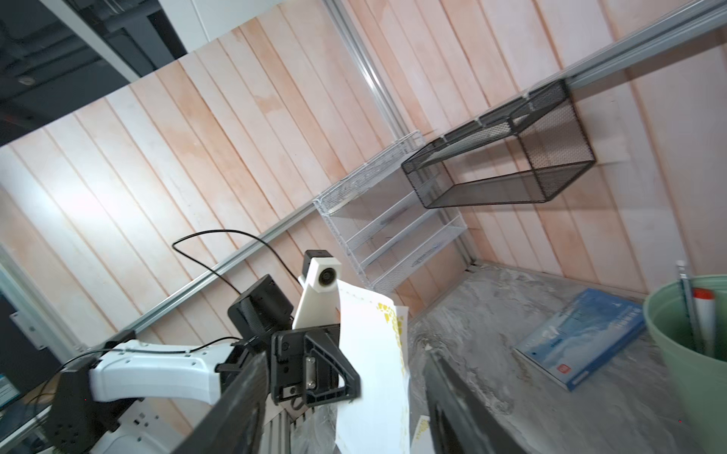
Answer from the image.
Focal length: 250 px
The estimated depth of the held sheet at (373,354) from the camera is 8 inches.
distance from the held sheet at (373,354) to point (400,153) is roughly 23 inches
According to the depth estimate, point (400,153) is 27 inches from the camera.
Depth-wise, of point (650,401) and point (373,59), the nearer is point (650,401).
